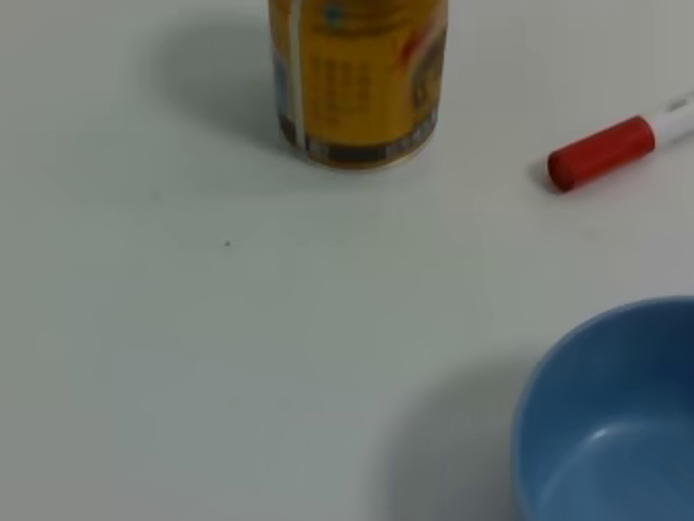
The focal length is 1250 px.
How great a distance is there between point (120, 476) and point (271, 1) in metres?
0.180

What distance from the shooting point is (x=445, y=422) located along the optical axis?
1.426 ft

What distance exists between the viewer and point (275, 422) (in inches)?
17.03

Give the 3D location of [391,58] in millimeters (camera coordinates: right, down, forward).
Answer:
(16, -74, 461)

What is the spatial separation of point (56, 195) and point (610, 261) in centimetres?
21.6

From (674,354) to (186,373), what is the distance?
0.164 metres

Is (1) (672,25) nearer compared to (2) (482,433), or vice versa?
(2) (482,433)

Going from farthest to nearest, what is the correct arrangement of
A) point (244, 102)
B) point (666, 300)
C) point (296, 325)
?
point (244, 102) → point (296, 325) → point (666, 300)

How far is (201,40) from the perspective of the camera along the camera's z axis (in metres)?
0.555

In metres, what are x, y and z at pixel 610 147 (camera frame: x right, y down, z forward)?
(0.101, -0.044, 0.496)

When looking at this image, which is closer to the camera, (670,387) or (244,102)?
(670,387)

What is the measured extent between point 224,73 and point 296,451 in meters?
0.190

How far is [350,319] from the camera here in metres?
0.461

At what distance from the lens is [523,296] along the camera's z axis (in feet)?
1.540

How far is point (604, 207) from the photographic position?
1.629ft

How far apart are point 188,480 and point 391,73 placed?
0.166m

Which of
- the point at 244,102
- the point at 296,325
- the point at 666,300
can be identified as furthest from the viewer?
the point at 244,102

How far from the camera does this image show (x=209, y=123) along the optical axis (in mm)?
523

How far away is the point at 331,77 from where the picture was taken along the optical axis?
467 mm

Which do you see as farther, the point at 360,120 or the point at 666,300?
the point at 360,120

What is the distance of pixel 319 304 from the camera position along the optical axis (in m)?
0.464

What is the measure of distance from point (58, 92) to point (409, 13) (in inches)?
6.69

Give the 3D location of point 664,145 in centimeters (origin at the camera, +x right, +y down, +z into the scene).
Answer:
(12.6, -4.6, 51.6)
